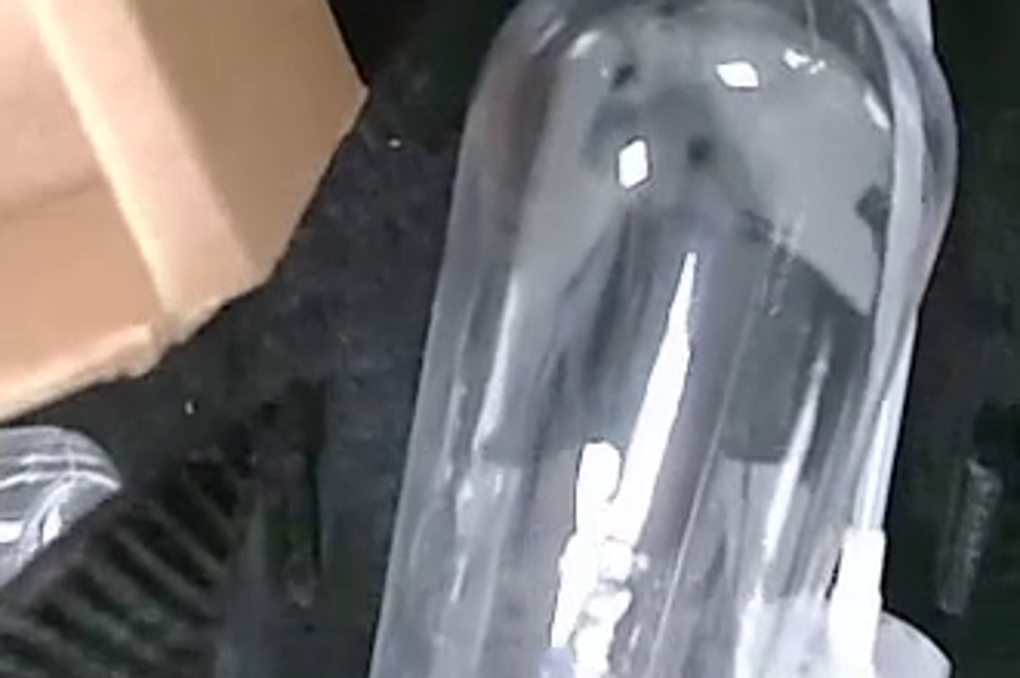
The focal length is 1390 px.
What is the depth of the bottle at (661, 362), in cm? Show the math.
Physical span ~ 3.9 cm
Edges: (436, 306), (869, 415)
Span in the image = sqrt((869 - 436)**2 + (415 - 306)**2) = 447 px
Distance from the camera = focal length * physical span / span in the image = 1390 * 3.9 / 447 = 12.1 cm
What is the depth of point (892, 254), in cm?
11.7
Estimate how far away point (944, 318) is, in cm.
14.7
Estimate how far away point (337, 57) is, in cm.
13.6
